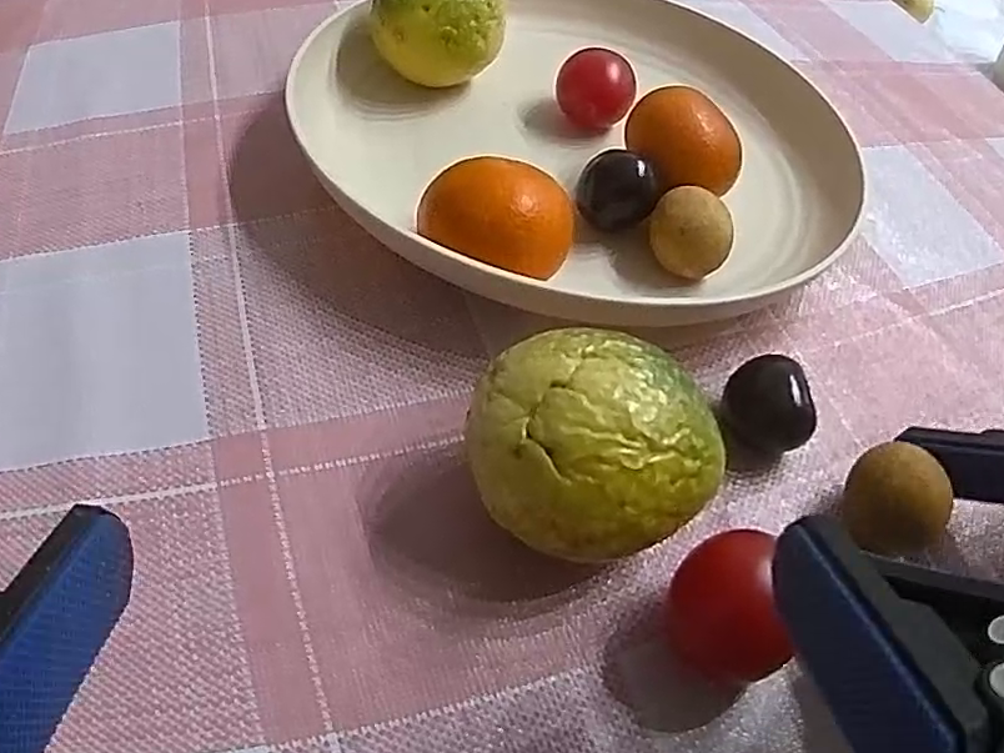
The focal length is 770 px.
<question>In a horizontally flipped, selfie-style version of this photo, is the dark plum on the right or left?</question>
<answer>left</answer>
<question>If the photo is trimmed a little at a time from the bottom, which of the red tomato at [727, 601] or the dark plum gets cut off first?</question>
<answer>the red tomato</answer>
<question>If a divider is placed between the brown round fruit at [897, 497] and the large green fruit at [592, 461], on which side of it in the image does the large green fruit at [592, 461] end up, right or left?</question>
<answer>left</answer>
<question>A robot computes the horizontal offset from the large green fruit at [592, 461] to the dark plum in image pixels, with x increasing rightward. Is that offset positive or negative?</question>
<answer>positive</answer>
